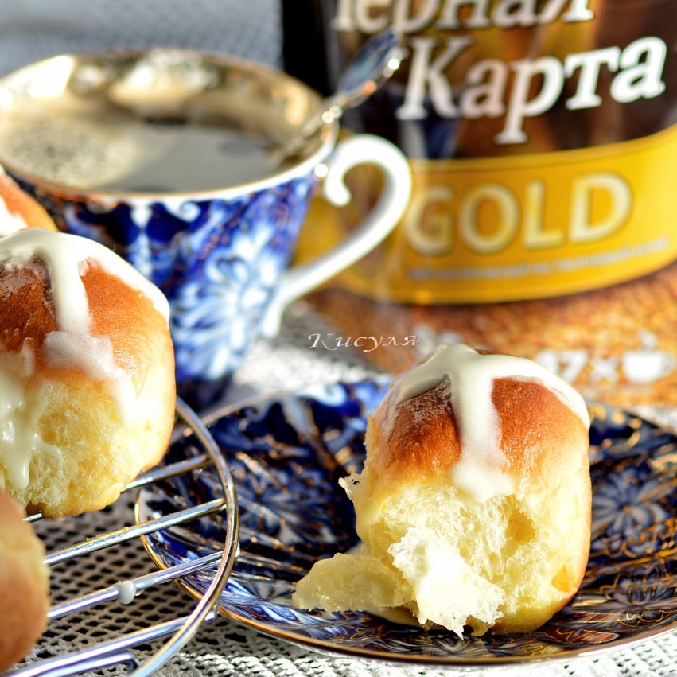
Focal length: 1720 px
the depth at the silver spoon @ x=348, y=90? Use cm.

About 42.6 cm from the camera.

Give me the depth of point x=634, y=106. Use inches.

Somewhere near 16.5 in.

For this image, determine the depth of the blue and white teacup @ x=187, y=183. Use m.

About 0.422 m.

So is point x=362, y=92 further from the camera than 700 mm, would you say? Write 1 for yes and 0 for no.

0

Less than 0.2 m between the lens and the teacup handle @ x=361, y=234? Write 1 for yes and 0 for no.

0

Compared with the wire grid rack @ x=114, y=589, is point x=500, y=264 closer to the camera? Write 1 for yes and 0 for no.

0

